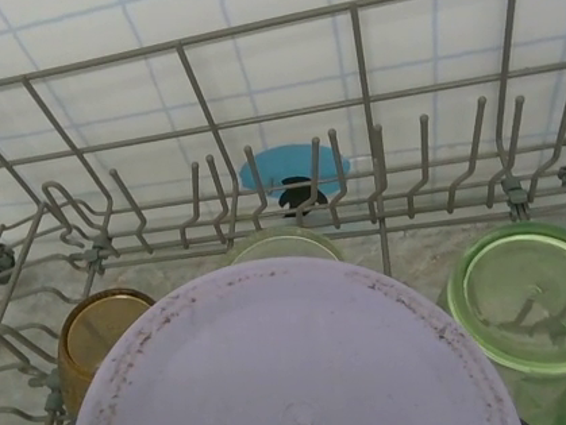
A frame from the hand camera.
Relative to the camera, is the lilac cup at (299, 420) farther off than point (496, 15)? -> no
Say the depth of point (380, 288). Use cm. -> 8.2 centimetres
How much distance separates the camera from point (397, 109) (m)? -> 0.376 metres
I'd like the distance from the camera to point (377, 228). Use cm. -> 40.5 centimetres
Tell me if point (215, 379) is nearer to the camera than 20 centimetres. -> yes
